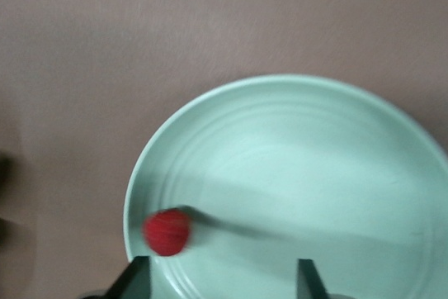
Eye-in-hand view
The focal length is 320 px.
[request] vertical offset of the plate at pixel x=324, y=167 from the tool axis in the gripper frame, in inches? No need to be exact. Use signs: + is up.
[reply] 2
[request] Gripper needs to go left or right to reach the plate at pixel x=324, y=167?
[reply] right
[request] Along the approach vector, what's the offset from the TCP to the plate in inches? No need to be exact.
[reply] 1
